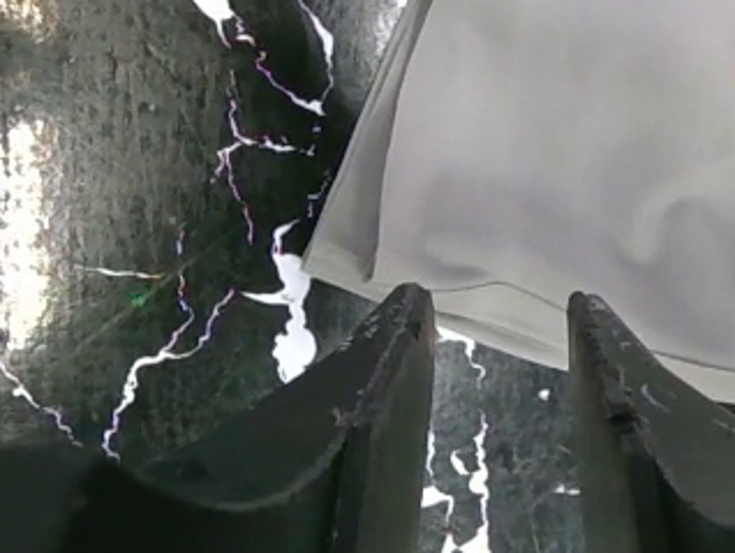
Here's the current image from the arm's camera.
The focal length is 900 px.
the surface at [525, 195] depth estimate:
0.187 meters
true distance the surface at [629, 493] to the surface at [35, 364]:
0.139 meters
the surface at [8, 28] distance from lens:
0.164 meters
